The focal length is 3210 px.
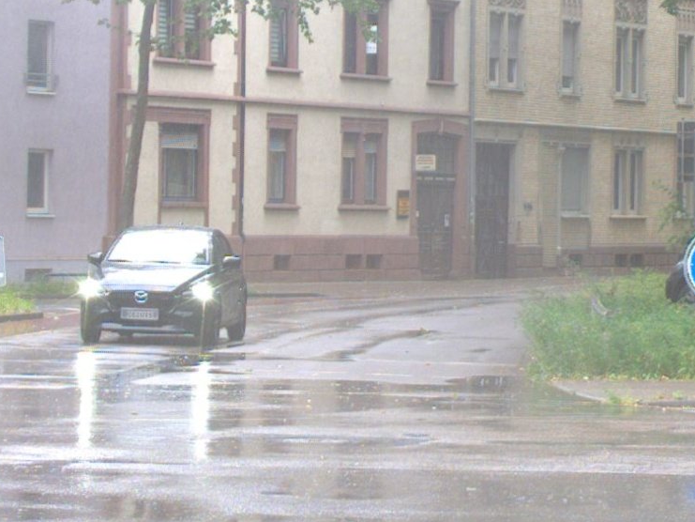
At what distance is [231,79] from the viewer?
249ft

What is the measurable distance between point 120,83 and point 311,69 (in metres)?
8.04

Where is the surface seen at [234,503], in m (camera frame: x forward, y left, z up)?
(15.71, 0.55, -1.18)

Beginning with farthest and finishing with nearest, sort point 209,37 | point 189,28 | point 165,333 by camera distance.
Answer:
1. point 189,28
2. point 209,37
3. point 165,333

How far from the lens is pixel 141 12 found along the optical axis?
72.9 metres

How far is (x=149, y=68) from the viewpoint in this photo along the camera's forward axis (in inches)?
2882

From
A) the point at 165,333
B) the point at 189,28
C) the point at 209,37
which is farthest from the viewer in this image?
the point at 189,28

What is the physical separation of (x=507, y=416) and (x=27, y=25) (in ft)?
151

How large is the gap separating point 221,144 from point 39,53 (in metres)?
7.66

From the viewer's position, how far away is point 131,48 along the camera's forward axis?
72.6 m

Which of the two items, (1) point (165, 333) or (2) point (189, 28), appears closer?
(1) point (165, 333)

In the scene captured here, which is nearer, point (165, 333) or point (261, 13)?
point (165, 333)

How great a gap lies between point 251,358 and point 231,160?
41.5 m

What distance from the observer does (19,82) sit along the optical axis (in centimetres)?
6924

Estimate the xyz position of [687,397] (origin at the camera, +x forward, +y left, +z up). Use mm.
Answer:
(27779, -2932, -1172)

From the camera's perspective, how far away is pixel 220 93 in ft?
248

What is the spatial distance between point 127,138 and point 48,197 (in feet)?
10.6

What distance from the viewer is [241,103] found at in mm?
76236

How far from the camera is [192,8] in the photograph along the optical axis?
7524 centimetres

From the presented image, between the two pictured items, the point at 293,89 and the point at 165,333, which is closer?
the point at 165,333

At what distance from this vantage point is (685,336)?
32719 mm

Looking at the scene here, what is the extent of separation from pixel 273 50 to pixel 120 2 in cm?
629

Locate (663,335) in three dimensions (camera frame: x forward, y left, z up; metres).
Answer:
(32.38, -3.19, -0.75)
